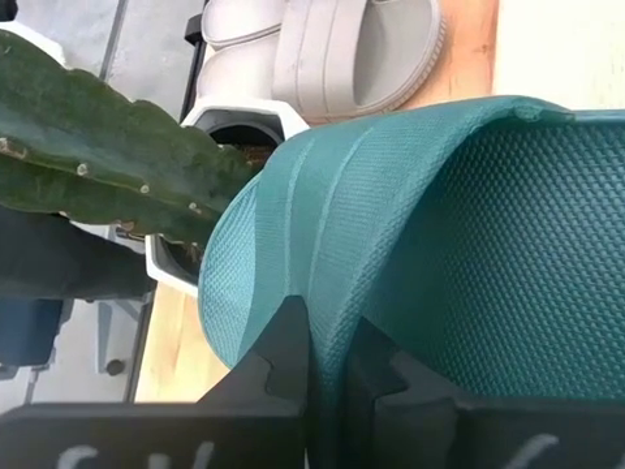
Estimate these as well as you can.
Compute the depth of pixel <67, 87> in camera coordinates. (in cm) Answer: 16.7 centimetres
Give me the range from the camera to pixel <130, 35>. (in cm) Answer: 221.4 centimetres
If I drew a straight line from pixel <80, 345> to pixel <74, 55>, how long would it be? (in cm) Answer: 185.5 centimetres
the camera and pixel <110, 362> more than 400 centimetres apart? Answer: no
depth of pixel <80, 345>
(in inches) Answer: 72.9 inches
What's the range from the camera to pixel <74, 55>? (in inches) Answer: 99.9 inches
